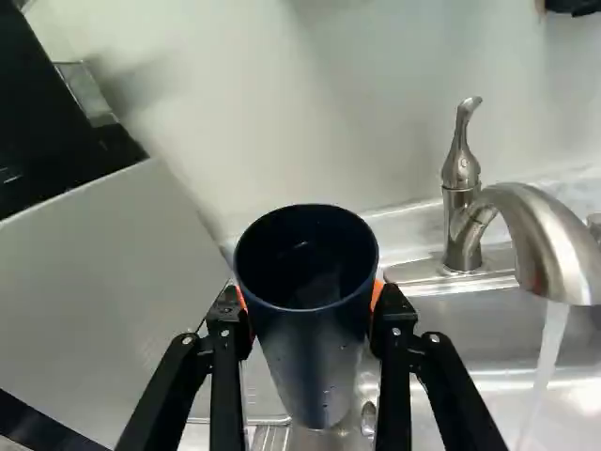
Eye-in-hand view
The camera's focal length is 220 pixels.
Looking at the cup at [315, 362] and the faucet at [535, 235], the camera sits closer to the cup.
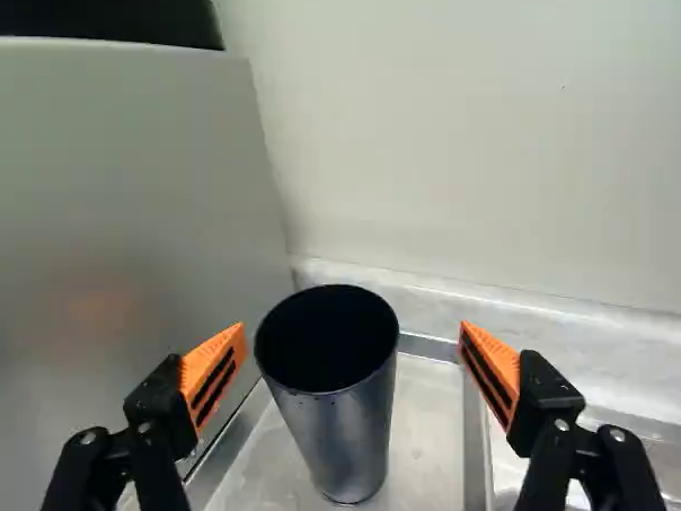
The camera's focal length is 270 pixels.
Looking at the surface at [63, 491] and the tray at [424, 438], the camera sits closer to the surface at [63, 491].
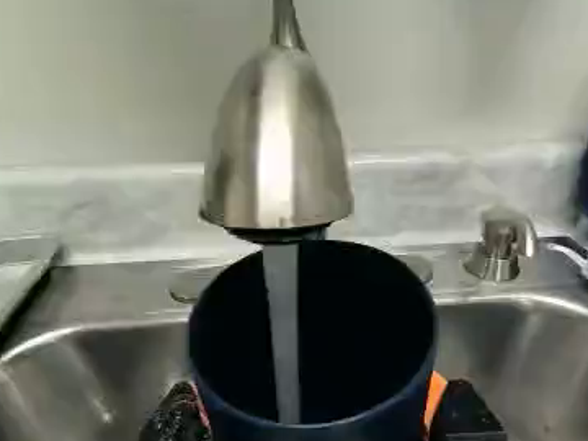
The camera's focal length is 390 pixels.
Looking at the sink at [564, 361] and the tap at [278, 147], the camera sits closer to the tap.
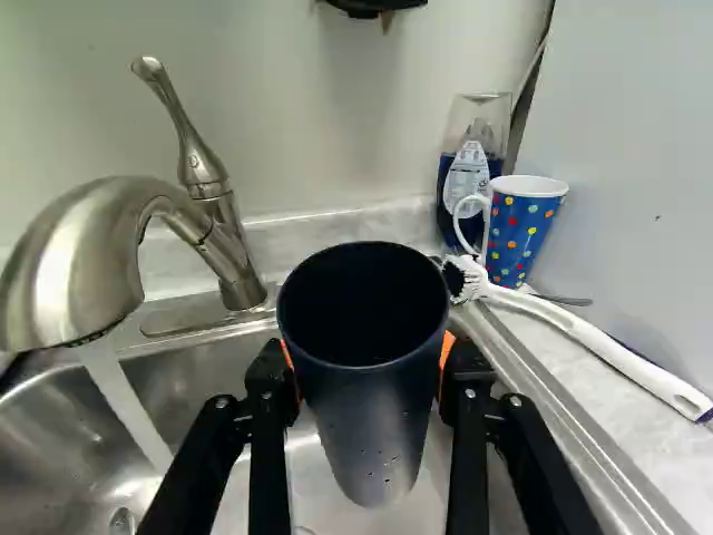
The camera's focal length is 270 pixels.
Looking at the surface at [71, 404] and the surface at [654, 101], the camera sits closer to the surface at [654, 101].
